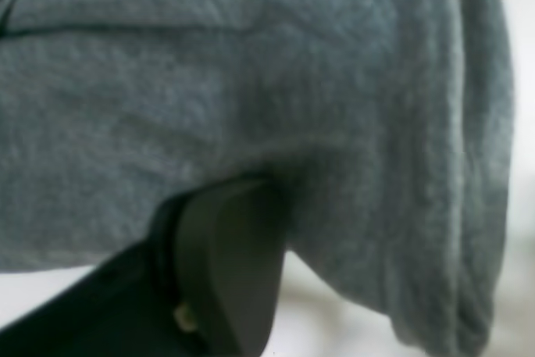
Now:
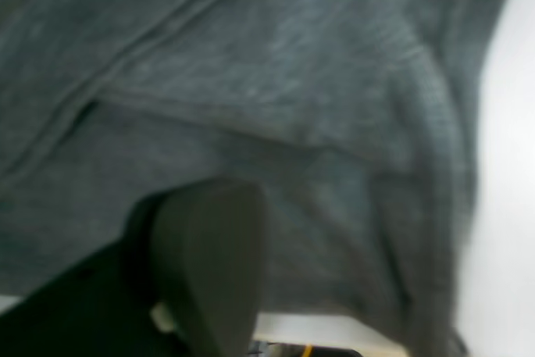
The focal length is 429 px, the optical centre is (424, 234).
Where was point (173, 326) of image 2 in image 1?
on the gripper
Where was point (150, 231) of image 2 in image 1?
on the gripper
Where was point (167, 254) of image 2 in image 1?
on the gripper
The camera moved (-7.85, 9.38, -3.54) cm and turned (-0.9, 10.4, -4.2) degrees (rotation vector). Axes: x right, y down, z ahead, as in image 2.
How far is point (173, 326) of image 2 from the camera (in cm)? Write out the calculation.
Same point in image 1: it moves with the camera, so can't triangulate
Depth ≈ 7.1 cm
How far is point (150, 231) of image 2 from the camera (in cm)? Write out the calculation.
Same point in image 1: it moves with the camera, so can't triangulate
Depth ≈ 6.6 cm
